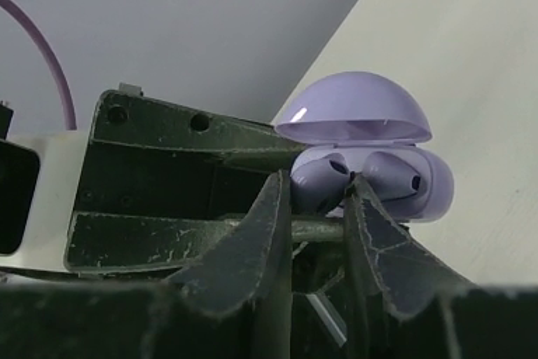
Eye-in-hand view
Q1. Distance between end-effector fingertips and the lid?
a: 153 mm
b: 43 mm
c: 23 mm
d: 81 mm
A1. c

